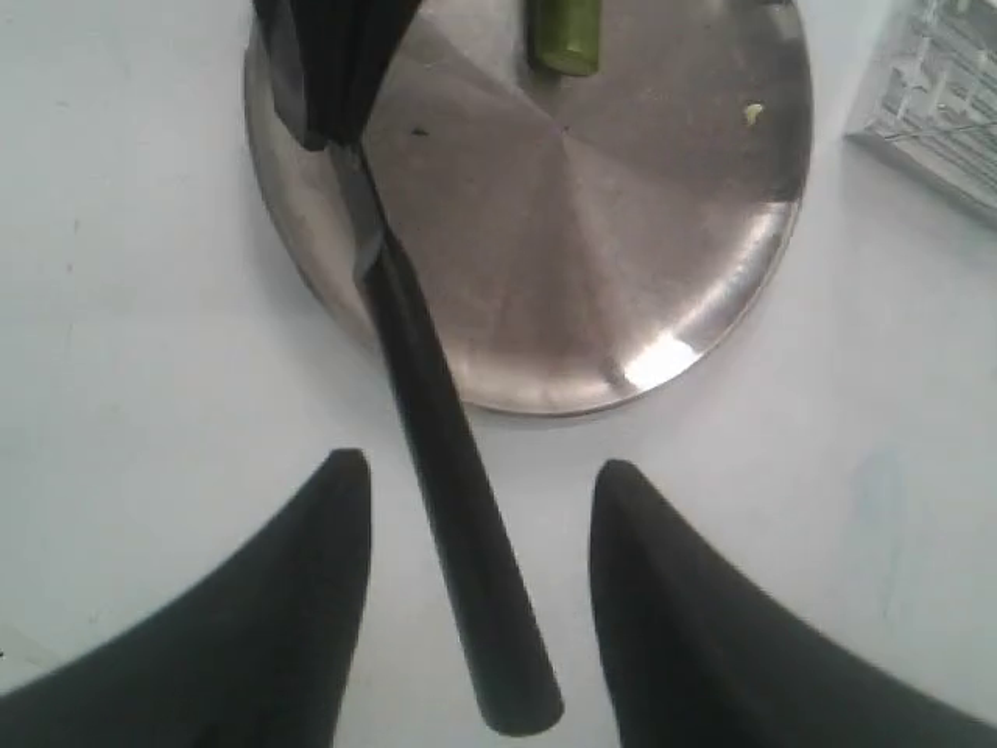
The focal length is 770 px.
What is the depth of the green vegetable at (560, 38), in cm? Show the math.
Actual size ≈ 3.1 cm
Edge pixels: (525, 38), (598, 38)
Apparent size = 598 - 525 = 73 px
Distance from the camera = focal length * actual size / apparent size = 770 * 3.1 / 73 = 32.7 cm
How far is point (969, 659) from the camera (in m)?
0.468
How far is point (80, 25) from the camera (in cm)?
28.2
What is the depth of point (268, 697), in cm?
6.7
